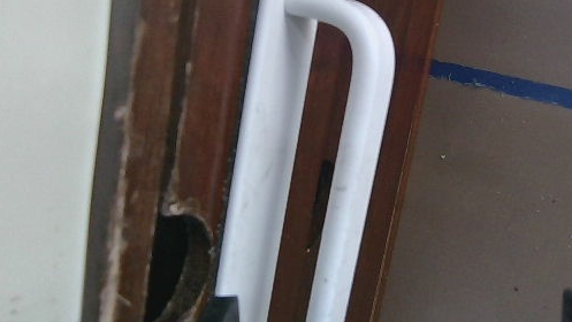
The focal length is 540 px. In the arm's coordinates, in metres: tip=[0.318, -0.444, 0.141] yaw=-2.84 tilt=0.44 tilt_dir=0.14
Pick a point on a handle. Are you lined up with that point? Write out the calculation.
Handle: pixel (292, 5)
Where the gripper would land: (495, 206)
Offset right in the picture ≈ -0.019 m
Offset up in the picture ≈ 0.087 m
Picture right, in the arm's axes = (cos(yaw), sin(yaw)) = (cos(-2.84), sin(-2.84)) = (-0.955, -0.297)
Picture up, in the arm's axes = (-sin(yaw), cos(yaw)) = (0.297, -0.955)
Move = offset right × picture right + offset up × picture up = -0.019 × (-0.955, -0.297) + 0.087 × (0.297, -0.955) = (0.044, -0.077) m
New position = tip + move = (0.318, -0.444) + (0.044, -0.077) = (0.362, -0.521) m
Length of the move = √(0.044² + (-0.077)²) = 0.089 m
Lined up (within 0.02 m)? 0.089 ≥ 0.02, so no
